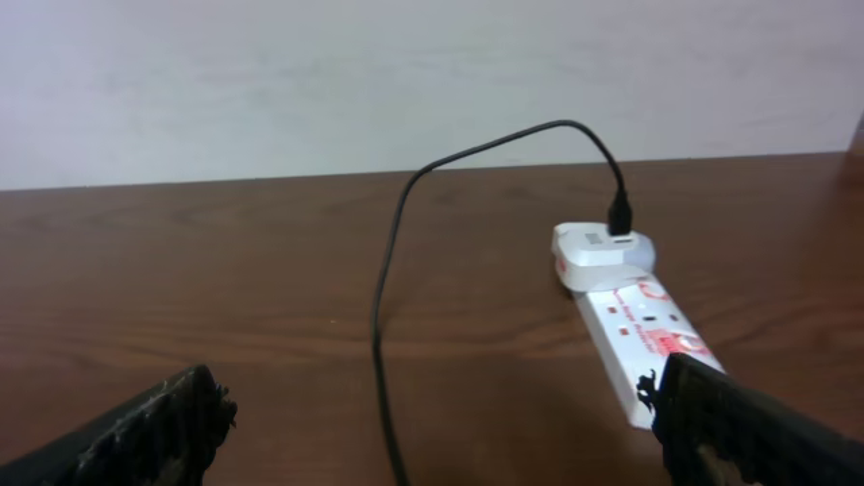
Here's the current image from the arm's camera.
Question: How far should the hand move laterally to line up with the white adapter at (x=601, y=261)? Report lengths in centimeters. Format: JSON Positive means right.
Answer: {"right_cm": 12.7}

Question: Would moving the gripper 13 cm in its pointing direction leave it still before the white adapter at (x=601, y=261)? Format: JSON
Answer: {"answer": true}

